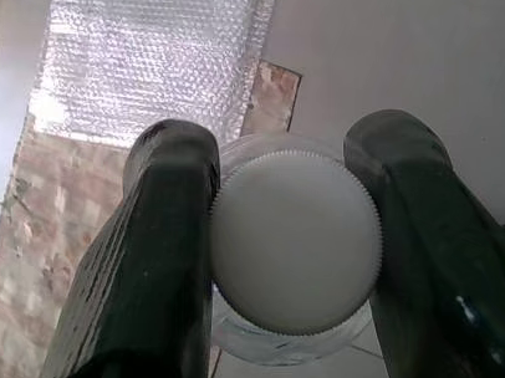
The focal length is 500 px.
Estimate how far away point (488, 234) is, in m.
0.062
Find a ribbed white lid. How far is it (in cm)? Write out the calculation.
Location: (295, 243)
Edge pixels: (296, 149), (296, 335)
Size in pixels = 335 - 149 = 186 px
Real size: about 2.8 cm
Distance from the camera = focal length * real size / size in pixels = 500 * 2.8 / 186 = 7.5 cm
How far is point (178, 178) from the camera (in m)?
0.075
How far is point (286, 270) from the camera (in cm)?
7.5
